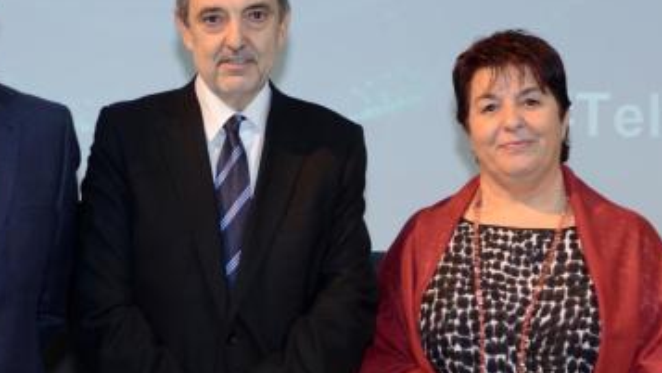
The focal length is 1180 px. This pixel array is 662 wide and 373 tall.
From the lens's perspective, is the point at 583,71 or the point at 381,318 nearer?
the point at 381,318

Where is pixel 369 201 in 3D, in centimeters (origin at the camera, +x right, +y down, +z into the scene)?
(11, 4, 336)

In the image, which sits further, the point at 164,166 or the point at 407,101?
the point at 407,101

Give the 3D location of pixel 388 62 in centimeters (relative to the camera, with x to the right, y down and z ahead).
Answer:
(16, -35, 330)

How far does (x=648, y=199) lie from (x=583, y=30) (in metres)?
0.51

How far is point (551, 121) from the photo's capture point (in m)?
2.16

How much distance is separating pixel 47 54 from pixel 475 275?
1562mm

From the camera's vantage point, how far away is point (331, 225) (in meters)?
2.21

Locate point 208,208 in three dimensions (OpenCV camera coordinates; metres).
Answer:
(-0.22, 0.04, 2.12)

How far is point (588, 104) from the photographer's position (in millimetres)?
3373

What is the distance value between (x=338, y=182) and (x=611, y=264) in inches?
20.1

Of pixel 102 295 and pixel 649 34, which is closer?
pixel 102 295

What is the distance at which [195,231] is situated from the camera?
6.93 feet

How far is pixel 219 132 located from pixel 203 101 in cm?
7

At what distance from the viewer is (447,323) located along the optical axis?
7.10 feet

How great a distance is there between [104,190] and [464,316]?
2.29ft

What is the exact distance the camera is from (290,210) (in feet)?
7.04

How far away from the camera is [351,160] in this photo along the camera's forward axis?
2.24 m

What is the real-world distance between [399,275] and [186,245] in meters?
0.43

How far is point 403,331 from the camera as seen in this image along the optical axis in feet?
7.44

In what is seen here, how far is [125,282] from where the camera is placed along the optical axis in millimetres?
2122
